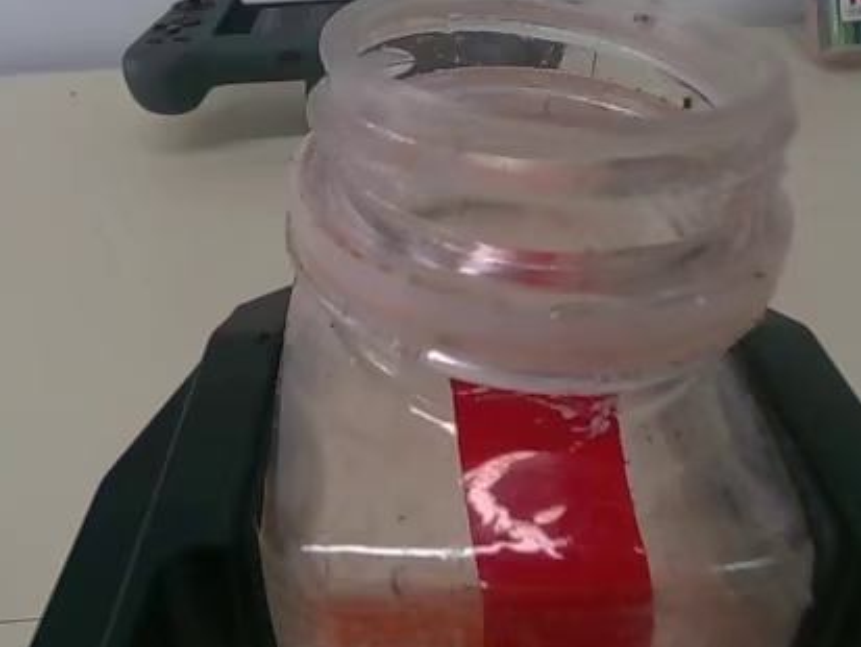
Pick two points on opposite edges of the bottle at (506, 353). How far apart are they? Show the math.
Real size ≈ 3.8 cm
Opposite edges: (284, 353), (724, 353)
Size in pixels = 724 - 284 = 440 px
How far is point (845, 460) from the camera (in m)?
0.065
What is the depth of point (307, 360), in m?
0.072
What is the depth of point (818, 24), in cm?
47.9
